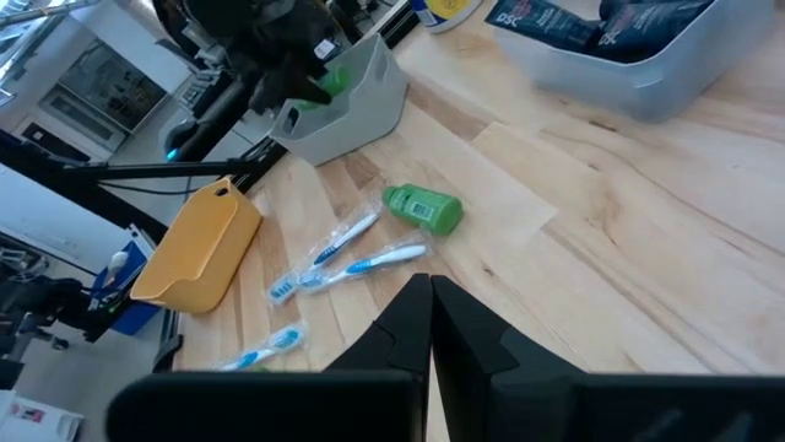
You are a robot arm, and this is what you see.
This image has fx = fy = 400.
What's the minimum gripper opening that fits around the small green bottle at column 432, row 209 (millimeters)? 37 millimeters.
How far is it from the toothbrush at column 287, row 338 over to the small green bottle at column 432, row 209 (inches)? 7.9 inches.
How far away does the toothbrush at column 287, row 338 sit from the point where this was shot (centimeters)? 41.0 centimeters.
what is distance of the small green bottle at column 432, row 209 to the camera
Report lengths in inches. 14.4 inches.
